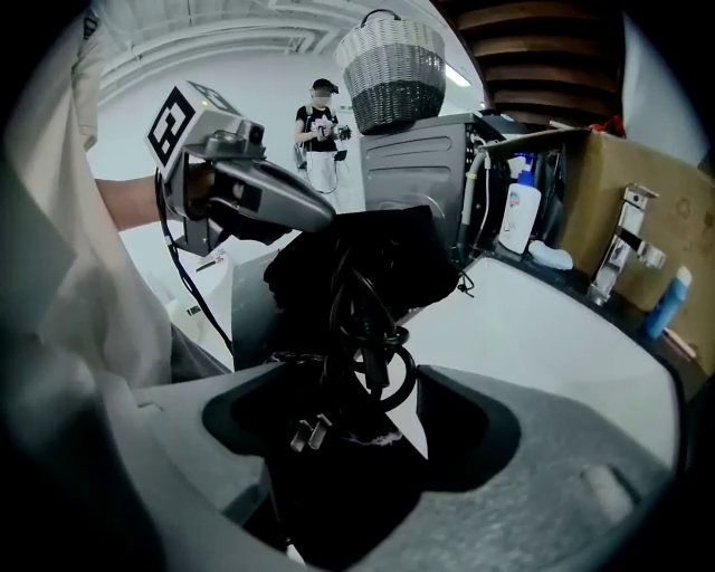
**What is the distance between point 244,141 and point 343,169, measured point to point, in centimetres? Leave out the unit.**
127.7

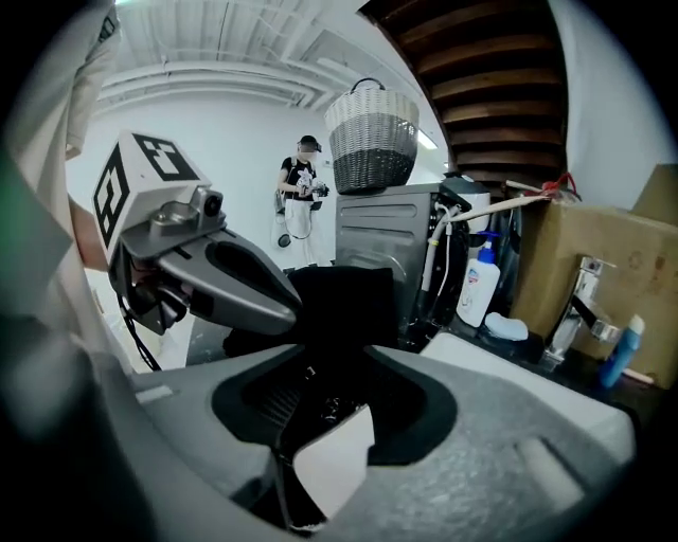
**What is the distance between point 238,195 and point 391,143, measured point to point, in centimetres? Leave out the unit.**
163.6

